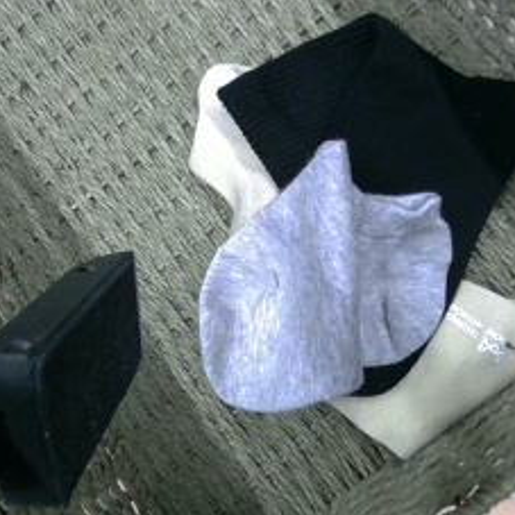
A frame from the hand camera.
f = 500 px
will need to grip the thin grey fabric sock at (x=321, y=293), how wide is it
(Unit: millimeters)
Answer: approximately 106 mm
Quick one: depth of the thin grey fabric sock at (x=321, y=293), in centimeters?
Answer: approximately 15.8 cm
